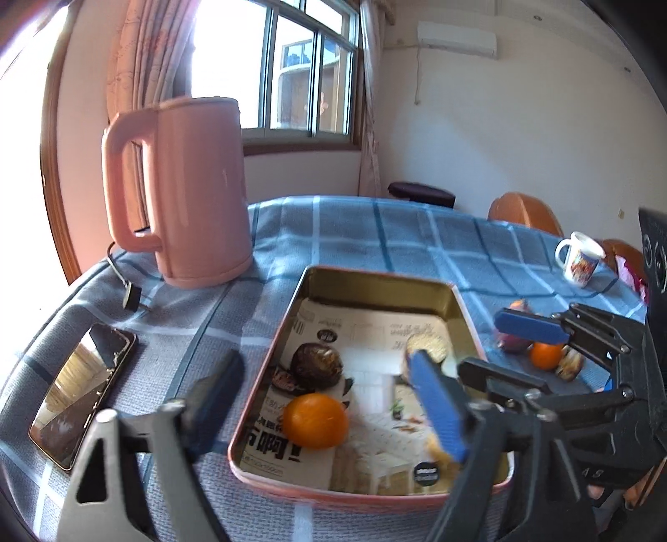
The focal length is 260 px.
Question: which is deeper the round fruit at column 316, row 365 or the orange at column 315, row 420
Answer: Out of the round fruit at column 316, row 365 and the orange at column 315, row 420, the one further from the camera is the round fruit.

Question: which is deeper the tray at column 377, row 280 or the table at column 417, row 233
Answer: Out of the tray at column 377, row 280 and the table at column 417, row 233, the one further from the camera is the table.

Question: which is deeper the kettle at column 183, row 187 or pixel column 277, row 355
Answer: Out of the kettle at column 183, row 187 and pixel column 277, row 355, the one further from the camera is the kettle at column 183, row 187.

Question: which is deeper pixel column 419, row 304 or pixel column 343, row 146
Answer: Out of pixel column 419, row 304 and pixel column 343, row 146, the one further from the camera is pixel column 343, row 146.

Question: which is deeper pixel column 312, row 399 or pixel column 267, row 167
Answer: Out of pixel column 312, row 399 and pixel column 267, row 167, the one further from the camera is pixel column 267, row 167.

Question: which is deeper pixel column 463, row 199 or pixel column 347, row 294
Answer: Out of pixel column 463, row 199 and pixel column 347, row 294, the one further from the camera is pixel column 463, row 199.

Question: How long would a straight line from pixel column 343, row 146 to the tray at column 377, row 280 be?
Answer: Pixel column 343, row 146 and the tray at column 377, row 280 sit about 2.036 m from each other.

